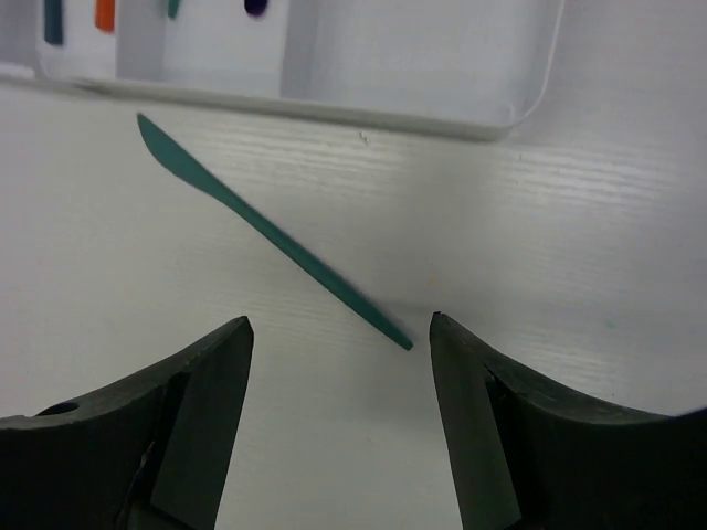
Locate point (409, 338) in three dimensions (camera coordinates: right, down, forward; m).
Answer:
(0.027, 0.035, 0.218)

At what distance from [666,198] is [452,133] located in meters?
0.09

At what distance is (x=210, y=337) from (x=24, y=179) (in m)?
0.23

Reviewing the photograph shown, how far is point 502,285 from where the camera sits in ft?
0.67

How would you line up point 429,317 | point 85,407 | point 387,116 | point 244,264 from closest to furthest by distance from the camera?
point 85,407 → point 387,116 → point 429,317 → point 244,264

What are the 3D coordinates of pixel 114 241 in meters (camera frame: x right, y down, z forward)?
(-0.142, -0.016, 0.255)

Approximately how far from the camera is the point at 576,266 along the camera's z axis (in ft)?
0.64

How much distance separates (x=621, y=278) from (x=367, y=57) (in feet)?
0.50

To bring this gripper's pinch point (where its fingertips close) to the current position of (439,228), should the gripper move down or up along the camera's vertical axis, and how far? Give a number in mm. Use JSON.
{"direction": "up", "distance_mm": 38}

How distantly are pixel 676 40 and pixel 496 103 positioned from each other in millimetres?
71

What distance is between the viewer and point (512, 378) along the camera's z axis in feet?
0.29

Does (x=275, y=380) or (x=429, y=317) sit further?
(x=275, y=380)

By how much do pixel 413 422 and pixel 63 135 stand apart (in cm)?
25.7

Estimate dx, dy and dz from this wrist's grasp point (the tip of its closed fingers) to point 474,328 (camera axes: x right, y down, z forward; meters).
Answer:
(0.062, 0.010, 0.061)

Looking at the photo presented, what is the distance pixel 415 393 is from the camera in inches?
8.73

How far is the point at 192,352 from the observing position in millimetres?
108

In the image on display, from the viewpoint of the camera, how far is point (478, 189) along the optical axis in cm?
20.0

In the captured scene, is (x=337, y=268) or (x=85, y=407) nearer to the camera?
(x=85, y=407)

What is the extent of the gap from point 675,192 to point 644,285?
41 mm

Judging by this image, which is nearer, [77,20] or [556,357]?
[556,357]

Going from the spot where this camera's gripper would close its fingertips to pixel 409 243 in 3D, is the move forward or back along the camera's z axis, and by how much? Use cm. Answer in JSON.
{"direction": "forward", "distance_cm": 6.3}

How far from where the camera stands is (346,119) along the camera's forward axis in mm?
208

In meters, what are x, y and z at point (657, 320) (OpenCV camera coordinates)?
(0.132, 0.023, 0.189)

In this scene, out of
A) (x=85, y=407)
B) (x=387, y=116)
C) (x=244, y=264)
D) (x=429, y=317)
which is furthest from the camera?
(x=244, y=264)

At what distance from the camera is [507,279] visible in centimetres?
20.3

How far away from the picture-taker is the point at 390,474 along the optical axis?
0.23 meters

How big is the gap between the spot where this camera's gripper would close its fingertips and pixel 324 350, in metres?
0.09
